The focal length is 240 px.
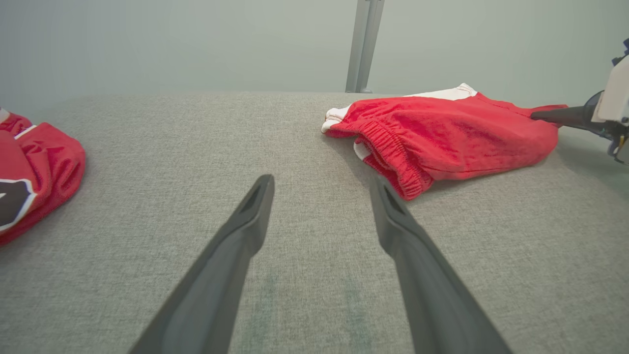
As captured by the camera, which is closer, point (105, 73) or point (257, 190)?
point (257, 190)

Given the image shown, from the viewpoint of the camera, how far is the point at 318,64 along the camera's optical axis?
0.646 m

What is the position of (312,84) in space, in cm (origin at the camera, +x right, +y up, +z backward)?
(-0.6, 23.9, -68.0)

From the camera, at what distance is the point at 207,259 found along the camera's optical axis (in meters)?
0.065

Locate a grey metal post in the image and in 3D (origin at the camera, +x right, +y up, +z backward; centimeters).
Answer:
(363, 44), at (12.9, 33.1, -63.7)

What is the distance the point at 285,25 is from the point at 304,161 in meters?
0.491

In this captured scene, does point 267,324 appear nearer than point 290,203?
Yes

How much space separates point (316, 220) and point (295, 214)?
0.054ft

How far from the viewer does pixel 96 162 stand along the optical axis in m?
0.212

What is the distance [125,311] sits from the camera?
127mm

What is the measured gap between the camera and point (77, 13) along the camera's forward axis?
19.68 inches

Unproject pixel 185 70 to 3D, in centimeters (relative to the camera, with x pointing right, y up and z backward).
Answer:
(-33.4, 25.4, -61.2)

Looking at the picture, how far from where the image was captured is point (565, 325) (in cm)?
13.6

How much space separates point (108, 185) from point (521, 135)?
1.195ft

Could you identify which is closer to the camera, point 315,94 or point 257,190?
point 257,190

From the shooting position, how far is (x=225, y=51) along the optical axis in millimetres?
597

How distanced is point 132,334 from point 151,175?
12.4cm

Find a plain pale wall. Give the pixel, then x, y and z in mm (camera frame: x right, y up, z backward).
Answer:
(147, 44), at (-403, 298, -563)

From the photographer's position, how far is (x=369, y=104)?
23.1 cm
